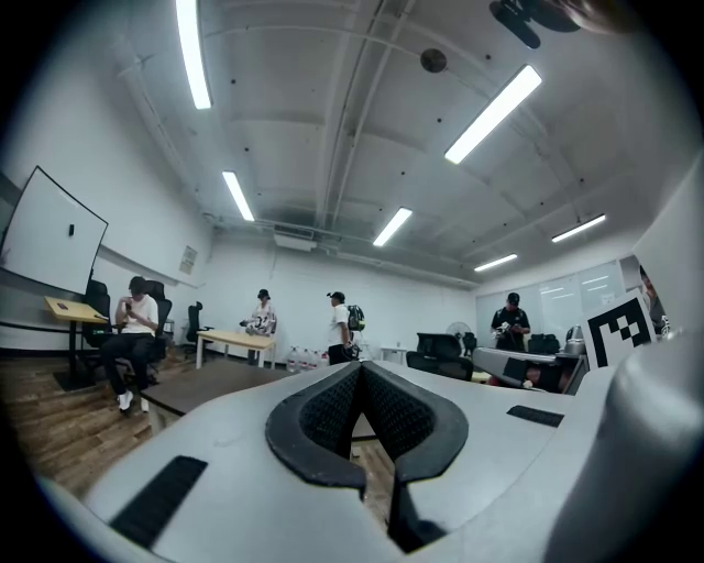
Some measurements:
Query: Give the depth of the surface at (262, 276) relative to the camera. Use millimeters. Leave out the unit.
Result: 3779
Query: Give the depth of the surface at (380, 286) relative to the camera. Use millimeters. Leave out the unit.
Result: 4555
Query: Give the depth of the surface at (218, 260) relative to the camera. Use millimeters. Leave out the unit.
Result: 3528
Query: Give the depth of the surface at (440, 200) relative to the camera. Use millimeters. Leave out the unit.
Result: 3089
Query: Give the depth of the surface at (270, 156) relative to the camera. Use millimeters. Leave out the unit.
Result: 2136
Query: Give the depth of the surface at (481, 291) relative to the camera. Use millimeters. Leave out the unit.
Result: 5068
